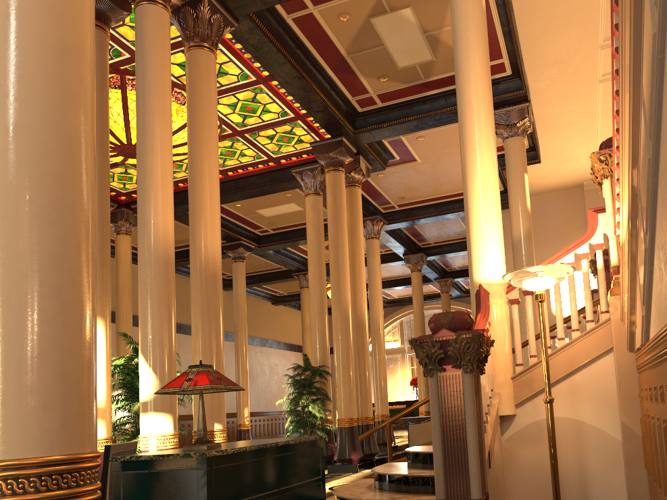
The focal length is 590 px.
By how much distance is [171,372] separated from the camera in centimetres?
579

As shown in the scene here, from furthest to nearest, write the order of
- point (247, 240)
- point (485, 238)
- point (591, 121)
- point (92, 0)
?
point (247, 240) > point (591, 121) > point (485, 238) > point (92, 0)

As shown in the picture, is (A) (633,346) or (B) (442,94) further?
(B) (442,94)

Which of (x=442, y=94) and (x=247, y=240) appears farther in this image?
(x=247, y=240)

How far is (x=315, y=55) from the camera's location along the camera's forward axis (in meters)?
9.15

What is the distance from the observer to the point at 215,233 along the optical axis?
6.94m

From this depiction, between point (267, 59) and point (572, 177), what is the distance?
345 inches

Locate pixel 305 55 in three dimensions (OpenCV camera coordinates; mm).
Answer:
(-412, -2738, 9088)

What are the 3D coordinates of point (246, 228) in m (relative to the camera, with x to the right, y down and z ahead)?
(-2.34, -0.55, 16.43)

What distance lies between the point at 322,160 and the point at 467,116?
5485mm

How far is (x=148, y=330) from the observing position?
5.82 meters

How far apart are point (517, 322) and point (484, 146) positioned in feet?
5.61

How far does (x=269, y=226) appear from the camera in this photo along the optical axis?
54.0ft

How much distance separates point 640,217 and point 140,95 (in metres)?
5.02

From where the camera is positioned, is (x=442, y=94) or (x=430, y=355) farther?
(x=442, y=94)

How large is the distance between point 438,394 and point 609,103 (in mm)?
9305

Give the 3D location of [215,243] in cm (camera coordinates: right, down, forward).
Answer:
(-133, -5, 691)

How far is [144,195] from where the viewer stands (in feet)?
20.3

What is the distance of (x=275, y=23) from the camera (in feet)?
27.6

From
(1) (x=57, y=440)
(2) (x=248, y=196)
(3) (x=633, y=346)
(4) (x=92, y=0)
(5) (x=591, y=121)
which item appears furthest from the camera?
(2) (x=248, y=196)

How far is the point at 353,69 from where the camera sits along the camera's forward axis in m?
9.57

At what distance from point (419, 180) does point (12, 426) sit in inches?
501

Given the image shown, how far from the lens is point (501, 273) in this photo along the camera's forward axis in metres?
5.44
